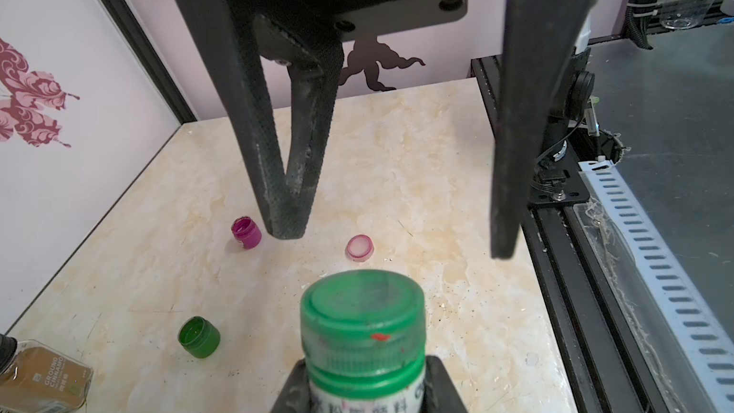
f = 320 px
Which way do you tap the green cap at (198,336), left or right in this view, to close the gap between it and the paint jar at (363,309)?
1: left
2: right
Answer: 2: right
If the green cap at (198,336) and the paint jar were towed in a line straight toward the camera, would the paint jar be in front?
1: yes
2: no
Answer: 1: yes
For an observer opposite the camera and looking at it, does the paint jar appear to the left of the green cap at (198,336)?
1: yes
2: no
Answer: 1: yes
